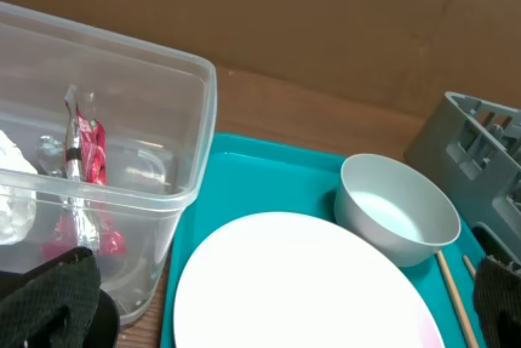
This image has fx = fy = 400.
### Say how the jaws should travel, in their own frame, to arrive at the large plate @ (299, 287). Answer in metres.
Right by 0.01m, down by 0.16m and forward by 0.14m.

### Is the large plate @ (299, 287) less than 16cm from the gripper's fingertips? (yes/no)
No.

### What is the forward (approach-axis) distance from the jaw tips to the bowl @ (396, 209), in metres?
0.26m.

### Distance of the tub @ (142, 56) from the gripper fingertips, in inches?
11in.

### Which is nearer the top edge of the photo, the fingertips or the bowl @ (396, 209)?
The bowl @ (396, 209).

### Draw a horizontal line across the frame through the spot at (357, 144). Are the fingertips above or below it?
Below.

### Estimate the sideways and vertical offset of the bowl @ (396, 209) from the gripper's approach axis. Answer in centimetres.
Right by 11cm and down by 18cm.

